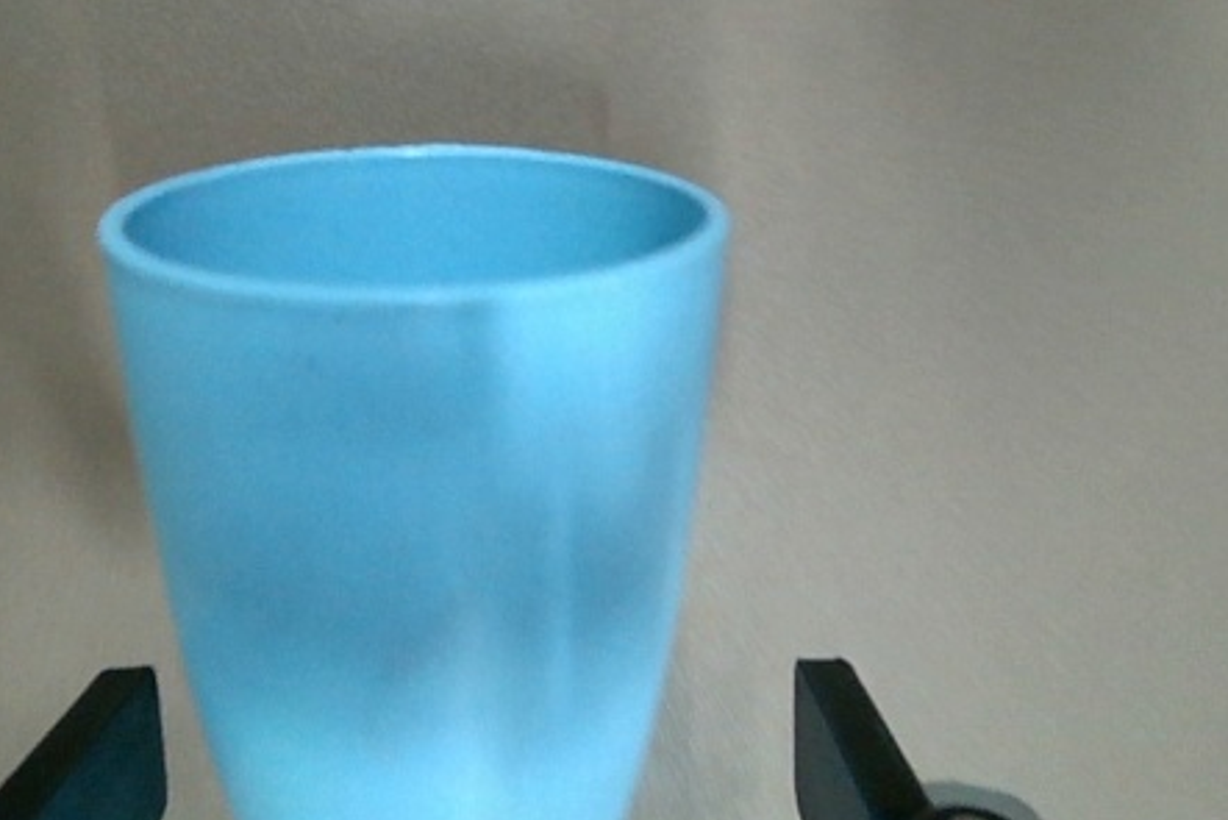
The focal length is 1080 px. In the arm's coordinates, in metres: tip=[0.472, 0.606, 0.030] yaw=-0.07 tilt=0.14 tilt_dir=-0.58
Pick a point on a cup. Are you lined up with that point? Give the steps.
Cup: at (420, 510)
Going straight down, the gripper lands at: (480, 682)
Gap right in the image ≈ -0.008 m
Gap up in the image ≈ 0.043 m
Image right, in the arm's axes = (cos(yaw), sin(yaw)) = (cos(-0.07), sin(-0.07)) = (0.998, -0.070)
Image up, in the arm's axes = (-sin(yaw), cos(yaw)) = (0.070, 0.998)
Move = gap right × image right + gap up × image up = -0.008 × (0.998, -0.070) + 0.043 × (0.070, 0.998) = (-0.005, 0.043) m
Goal = tip + move = (0.472, 0.606) + (-0.005, 0.043) = (0.467, 0.649) m
Distance to move = √((-0.005)² + 0.043²) = 0.043 m
Lined up (within 0.02 m)? 0.043 ≥ 0.02, so no
